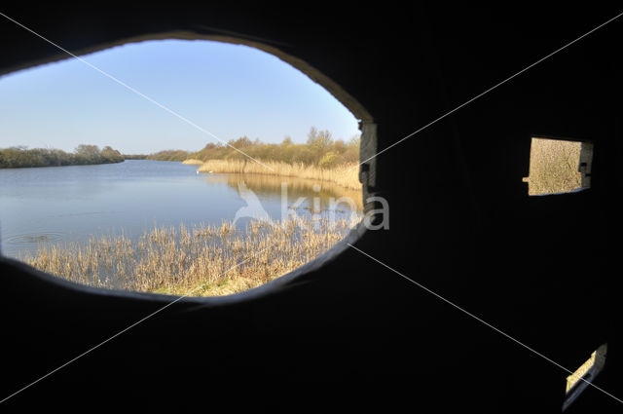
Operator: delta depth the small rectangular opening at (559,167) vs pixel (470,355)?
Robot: Roughly 108.9 centimeters.
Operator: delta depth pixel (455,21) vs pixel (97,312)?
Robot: Roughly 6.1 centimeters.
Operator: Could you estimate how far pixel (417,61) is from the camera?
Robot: Pixel (417,61) sits about 35.4 centimeters away.
